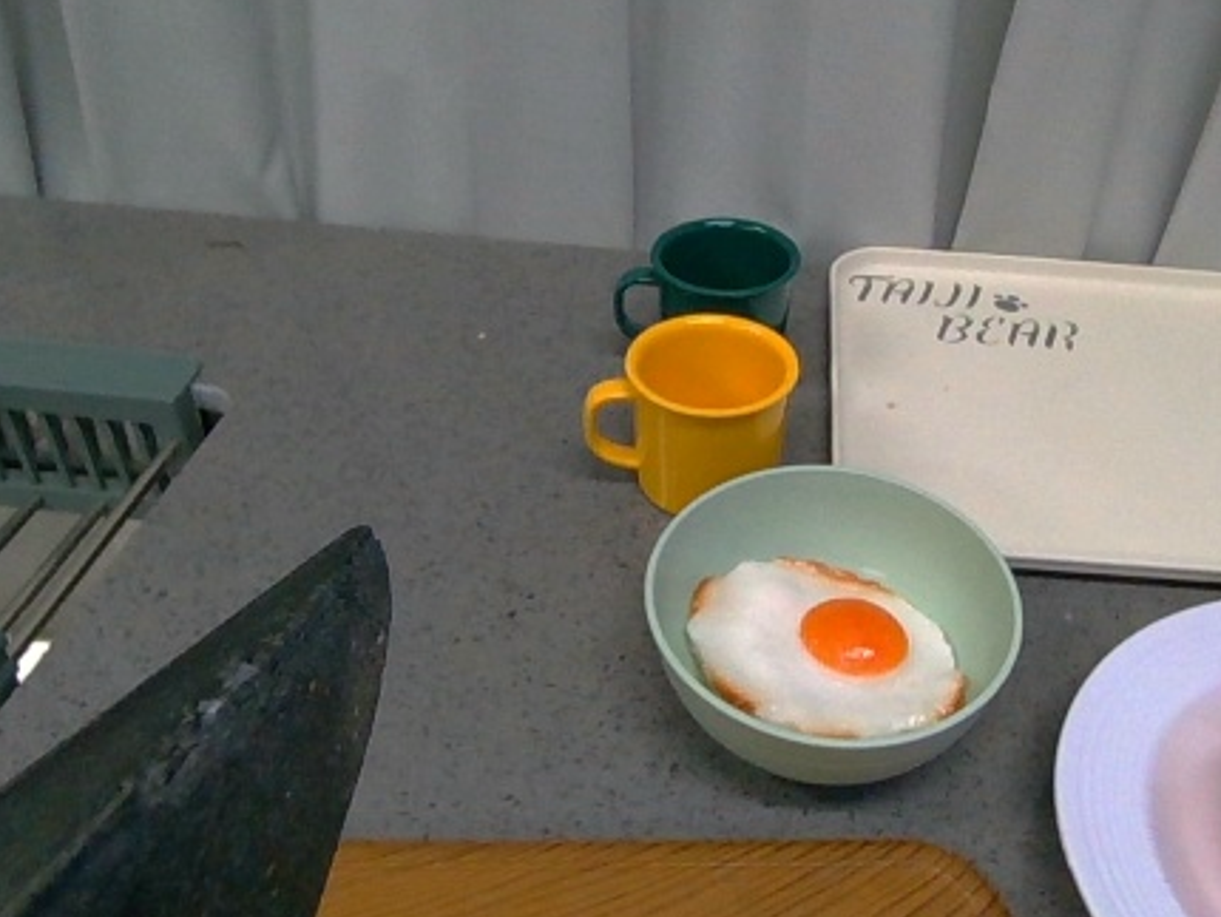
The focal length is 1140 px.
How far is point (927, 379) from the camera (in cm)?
62.6
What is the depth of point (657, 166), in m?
0.72
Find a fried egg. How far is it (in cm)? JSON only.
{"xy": [810, 645], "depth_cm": 42.7}
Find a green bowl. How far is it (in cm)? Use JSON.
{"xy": [884, 529], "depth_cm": 46.3}
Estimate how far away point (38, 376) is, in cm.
58.6
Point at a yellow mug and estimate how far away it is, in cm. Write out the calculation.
Position in the image: (708, 381)
Edges: (640, 475), (770, 328)
Apparent size = sqrt((770 - 640)^2 + (475 - 328)^2) = 196 px
Physical size ≈ 9.0 cm
Depth = focal length * physical size / apparent size = 1140 * 9.0 / 196 = 52.3 cm
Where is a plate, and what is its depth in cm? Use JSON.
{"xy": [1168, 716], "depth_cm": 41.1}
